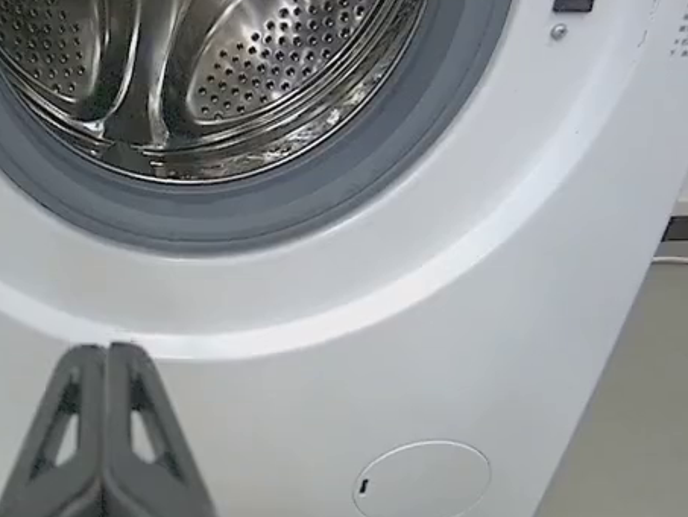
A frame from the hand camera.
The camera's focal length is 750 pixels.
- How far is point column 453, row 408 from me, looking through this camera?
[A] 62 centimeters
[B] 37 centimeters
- A
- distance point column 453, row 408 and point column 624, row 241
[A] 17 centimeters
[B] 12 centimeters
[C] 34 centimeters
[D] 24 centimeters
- A
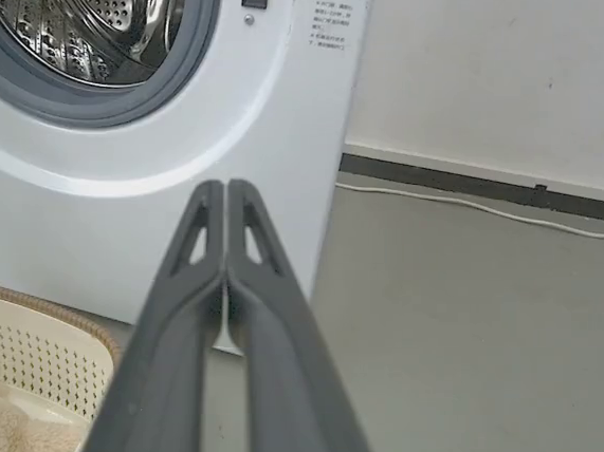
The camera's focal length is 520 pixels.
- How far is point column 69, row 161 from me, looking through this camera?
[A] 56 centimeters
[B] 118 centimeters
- A
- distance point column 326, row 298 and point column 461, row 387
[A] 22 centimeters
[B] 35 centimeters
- A
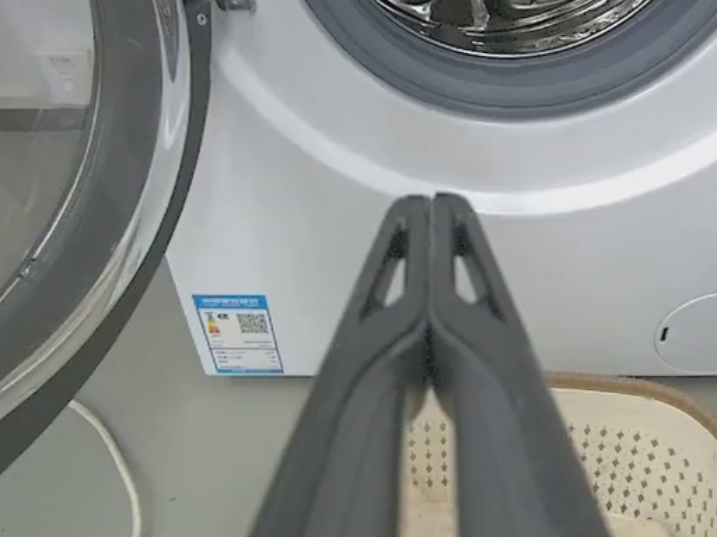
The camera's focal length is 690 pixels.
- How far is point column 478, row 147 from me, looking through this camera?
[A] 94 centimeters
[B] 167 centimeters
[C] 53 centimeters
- C
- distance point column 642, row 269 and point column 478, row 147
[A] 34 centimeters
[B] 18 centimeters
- B
